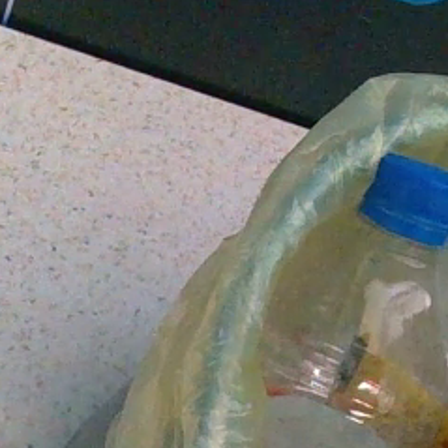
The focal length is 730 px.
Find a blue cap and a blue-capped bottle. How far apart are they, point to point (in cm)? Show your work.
Blue cap: at (417, 201), depth ≈ 20.8 cm
Blue-capped bottle: at (351, 347), depth ≈ 22.0 cm
Offset across the image ≈ 4.6 cm
Depth offset = 22.0 - 20.8 = 1.2 cm
Straight-line distance = sqrt(offset across the image^2 + depth offset^2) = sqrt(4.6^2 + 1.2^2) = 4.8 cm
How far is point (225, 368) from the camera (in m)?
0.152
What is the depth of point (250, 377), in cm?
15.4
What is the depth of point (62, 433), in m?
0.405
